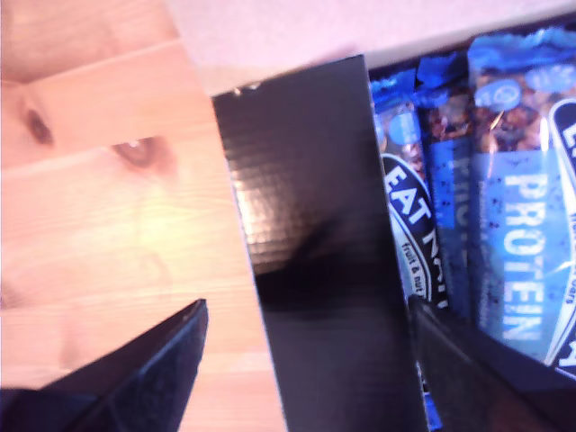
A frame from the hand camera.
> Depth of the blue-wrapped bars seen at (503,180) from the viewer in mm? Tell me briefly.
The distance from the camera to the blue-wrapped bars seen at (503,180) is 129mm.
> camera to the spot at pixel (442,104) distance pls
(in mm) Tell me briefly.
Along the camera's viewing axis, the spot at pixel (442,104) is 139mm out.
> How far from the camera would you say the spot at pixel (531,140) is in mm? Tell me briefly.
The spot at pixel (531,140) appears at a camera distance of 124mm.
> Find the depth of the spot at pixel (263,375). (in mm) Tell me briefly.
The spot at pixel (263,375) is at a depth of 245mm.
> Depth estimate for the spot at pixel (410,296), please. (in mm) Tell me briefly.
In this image, the depth of the spot at pixel (410,296) is roughly 131mm.
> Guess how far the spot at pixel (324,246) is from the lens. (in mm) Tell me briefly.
Looking through the camera, the spot at pixel (324,246) is about 134mm away.
